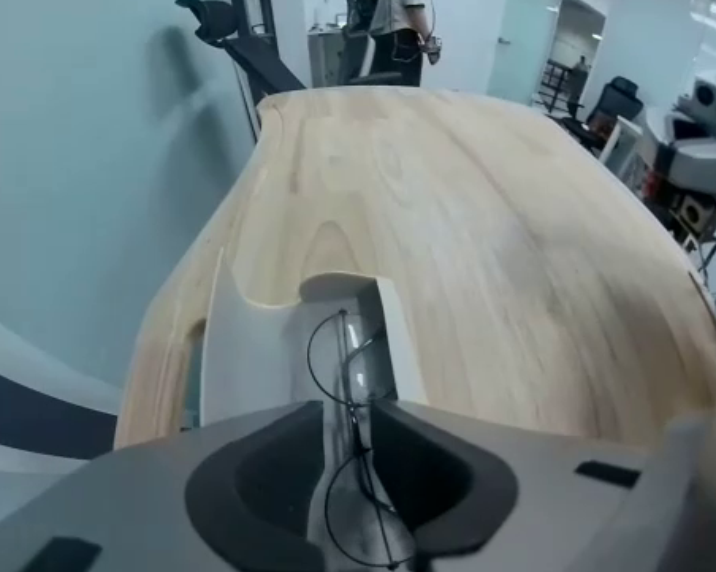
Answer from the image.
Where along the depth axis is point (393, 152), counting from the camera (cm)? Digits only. 28.2
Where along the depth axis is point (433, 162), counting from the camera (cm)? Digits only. 27.2
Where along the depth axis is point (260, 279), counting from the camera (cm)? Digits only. 16.5
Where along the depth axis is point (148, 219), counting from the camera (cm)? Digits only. 47.1
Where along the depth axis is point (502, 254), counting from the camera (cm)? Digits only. 18.9
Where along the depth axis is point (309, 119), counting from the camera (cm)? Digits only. 35.4
